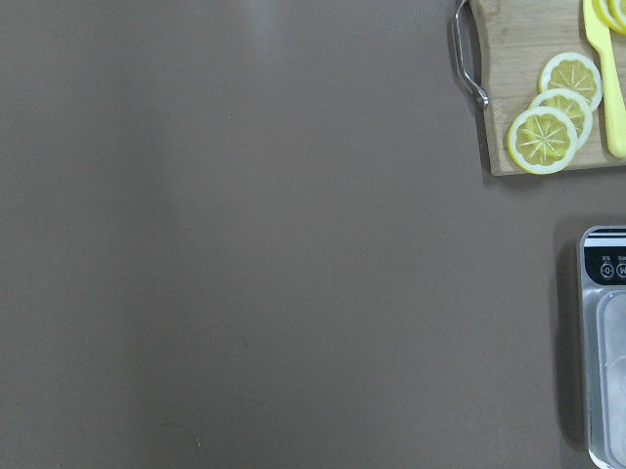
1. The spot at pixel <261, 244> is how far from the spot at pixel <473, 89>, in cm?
23.0 cm
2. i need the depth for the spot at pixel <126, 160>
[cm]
38.0 cm
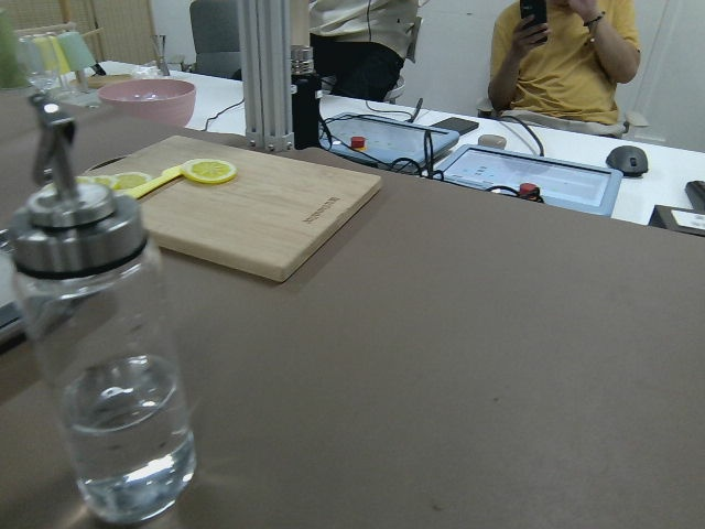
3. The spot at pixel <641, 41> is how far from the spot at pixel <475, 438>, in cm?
225.8 cm
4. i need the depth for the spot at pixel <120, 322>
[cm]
22.0 cm
